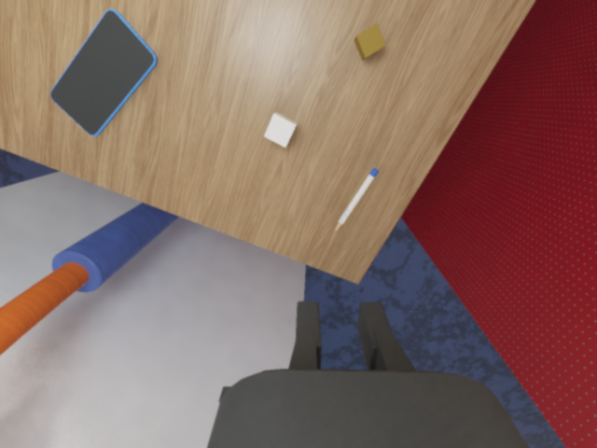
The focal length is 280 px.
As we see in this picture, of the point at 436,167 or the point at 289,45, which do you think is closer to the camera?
the point at 289,45

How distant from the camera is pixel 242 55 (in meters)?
0.36

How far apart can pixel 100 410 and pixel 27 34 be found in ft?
1.86

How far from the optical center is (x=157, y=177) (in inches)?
17.17

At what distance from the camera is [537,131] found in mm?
610

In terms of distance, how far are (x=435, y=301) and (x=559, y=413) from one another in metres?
1.13

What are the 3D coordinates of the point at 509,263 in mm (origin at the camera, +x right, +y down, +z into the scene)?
(424, 80, 553)

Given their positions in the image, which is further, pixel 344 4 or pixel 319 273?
pixel 319 273

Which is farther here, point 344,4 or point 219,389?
point 219,389

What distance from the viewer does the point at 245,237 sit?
472 mm

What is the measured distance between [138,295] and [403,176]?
2.144 ft

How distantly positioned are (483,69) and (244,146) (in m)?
0.33

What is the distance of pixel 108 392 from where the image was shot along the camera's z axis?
0.48 metres

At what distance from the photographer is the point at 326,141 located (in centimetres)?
39.9

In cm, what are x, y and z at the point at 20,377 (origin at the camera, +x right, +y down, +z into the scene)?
(-45.6, 25.1, 45.1)

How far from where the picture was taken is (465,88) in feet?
1.19

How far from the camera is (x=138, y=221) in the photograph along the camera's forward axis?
628 mm
